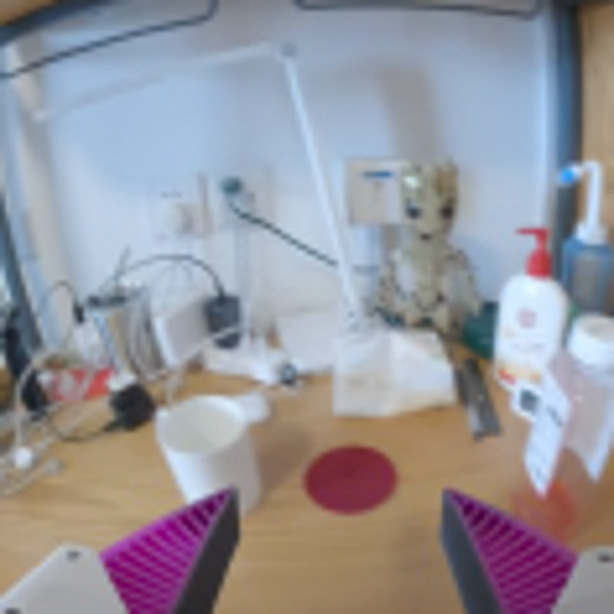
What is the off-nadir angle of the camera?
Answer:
About 63°
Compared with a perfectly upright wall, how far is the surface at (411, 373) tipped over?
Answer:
About 26°
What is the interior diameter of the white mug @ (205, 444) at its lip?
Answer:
About 73 millimeters
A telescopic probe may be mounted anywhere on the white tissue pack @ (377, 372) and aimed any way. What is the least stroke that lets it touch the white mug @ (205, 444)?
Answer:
About 106 millimeters
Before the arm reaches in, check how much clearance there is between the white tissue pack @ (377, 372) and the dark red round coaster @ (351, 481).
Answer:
About 46 millimeters
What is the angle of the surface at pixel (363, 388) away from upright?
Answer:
About 16°
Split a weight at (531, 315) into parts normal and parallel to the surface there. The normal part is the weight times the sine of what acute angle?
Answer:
About 1°
